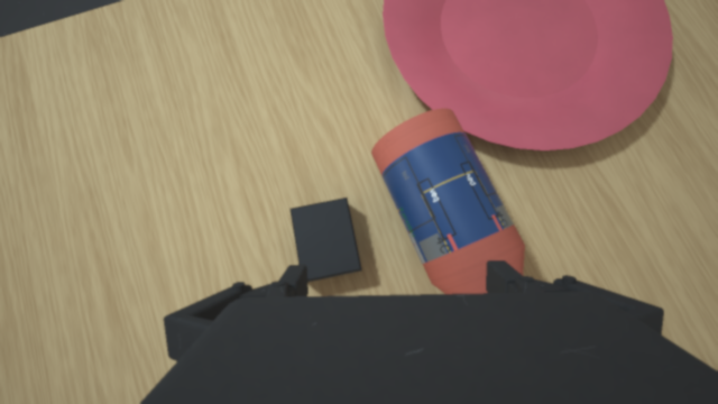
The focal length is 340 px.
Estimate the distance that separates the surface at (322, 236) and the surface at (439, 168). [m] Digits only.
0.076
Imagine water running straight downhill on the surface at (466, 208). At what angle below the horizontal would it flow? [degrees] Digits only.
2
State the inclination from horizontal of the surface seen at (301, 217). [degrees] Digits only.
0
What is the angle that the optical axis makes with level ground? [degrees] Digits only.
77
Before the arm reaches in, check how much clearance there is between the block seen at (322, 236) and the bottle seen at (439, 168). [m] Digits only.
0.024
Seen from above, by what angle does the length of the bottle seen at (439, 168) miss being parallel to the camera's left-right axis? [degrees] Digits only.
67
